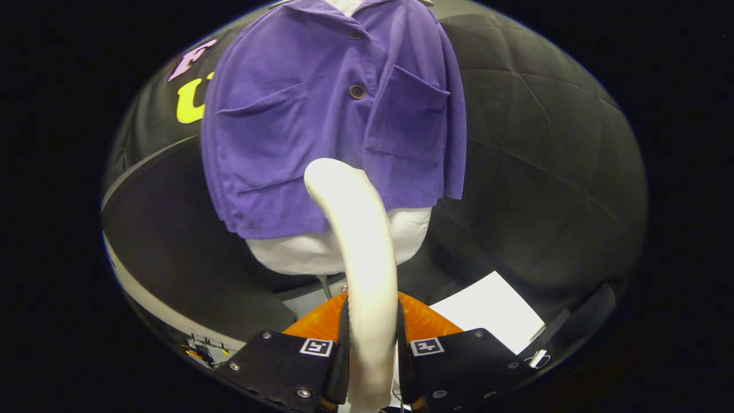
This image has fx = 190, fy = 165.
Is the point at (476, 236) out past 40 cm from the camera? (Y/N)
Y
Identify the one closer to the camera: the point at (407, 315) or the point at (526, 242).
The point at (407, 315) is closer.
Please tell me whether the point at (285, 338) or the point at (500, 105) is farther from the camera.
The point at (500, 105) is the farther one.
Estimate the true distance between the point at (476, 236) and the point at (264, 133). [centimeters]
About 69.7 cm apart.
Is the point at (520, 204) nearer the camera than the point at (264, 133) is? (Y/N)
N
Between the point at (526, 242) and the point at (407, 315), how far is it, in centimeters?
The distance is about 56.5 cm.
